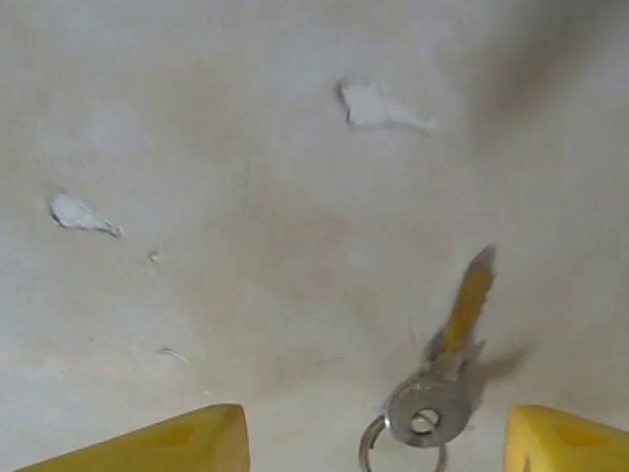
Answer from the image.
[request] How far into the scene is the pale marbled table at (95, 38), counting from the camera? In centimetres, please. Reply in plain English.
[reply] The pale marbled table at (95, 38) has a depth from the camera of 10.2 centimetres.
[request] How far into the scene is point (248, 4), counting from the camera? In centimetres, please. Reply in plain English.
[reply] Point (248, 4) has a depth from the camera of 10.0 centimetres.
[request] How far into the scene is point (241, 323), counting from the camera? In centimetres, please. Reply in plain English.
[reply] Point (241, 323) has a depth from the camera of 11.4 centimetres.
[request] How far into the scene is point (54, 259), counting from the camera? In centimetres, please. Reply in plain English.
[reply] Point (54, 259) has a depth from the camera of 11.3 centimetres.
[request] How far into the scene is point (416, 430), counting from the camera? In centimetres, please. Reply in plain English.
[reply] Point (416, 430) has a depth from the camera of 11.6 centimetres.
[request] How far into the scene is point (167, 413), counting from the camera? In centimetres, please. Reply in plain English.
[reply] Point (167, 413) has a depth from the camera of 11.9 centimetres.
